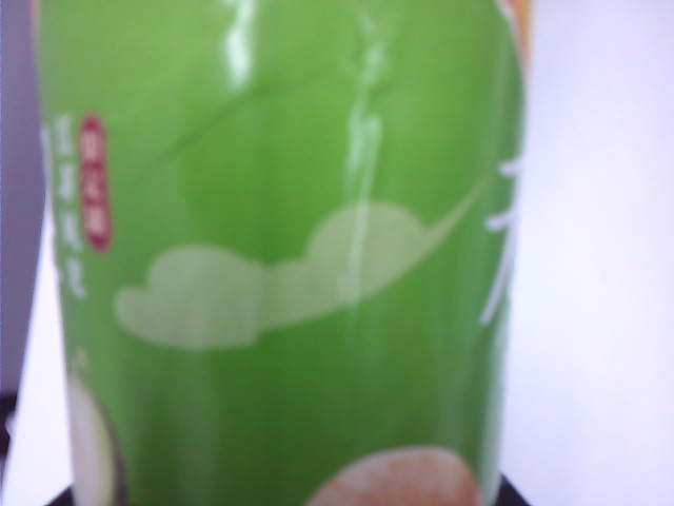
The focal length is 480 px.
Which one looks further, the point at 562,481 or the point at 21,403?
the point at 21,403

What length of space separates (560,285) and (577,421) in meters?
0.062

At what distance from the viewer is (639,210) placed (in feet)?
0.748

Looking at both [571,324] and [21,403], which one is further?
[21,403]

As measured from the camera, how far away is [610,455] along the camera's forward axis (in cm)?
21.3

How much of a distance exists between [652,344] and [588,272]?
41 millimetres

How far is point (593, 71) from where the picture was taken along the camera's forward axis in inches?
9.68

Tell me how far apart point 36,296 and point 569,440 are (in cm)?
31.5

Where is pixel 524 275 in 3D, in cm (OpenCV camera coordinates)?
(8.8, 1.1, 23.6)

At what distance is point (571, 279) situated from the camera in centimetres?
23.0

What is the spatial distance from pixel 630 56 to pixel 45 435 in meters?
0.386

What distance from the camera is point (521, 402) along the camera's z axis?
226 mm

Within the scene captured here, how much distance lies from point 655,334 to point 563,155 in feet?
0.310

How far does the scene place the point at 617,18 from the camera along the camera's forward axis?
24.8 cm

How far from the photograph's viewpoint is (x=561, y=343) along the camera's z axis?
22.6cm

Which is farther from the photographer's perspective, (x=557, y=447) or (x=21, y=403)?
(x=21, y=403)

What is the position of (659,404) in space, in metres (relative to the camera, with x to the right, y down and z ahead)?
(0.138, 0.066, 0.212)

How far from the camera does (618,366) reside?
21.8cm

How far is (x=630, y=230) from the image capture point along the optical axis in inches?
8.96

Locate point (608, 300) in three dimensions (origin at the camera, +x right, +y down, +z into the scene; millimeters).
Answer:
(122, 22, 225)

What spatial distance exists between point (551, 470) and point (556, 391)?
0.035 meters
